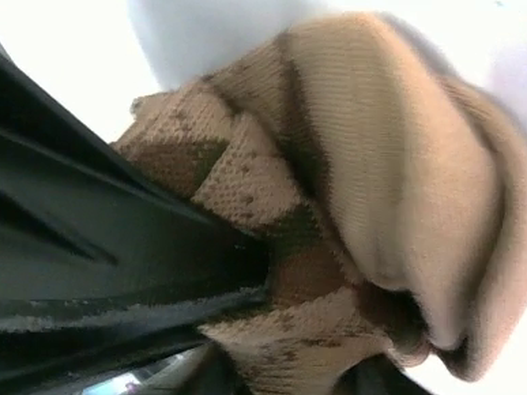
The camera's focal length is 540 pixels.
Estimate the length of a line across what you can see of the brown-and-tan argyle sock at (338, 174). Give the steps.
Real size ≈ 7.5 cm
Edges: (276, 40), (423, 358)
Size in pixels = √((423 - 276)² + (358 - 40)²) = 350 px
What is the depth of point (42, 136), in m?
0.089
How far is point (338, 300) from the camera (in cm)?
11.0
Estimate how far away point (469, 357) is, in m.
0.105
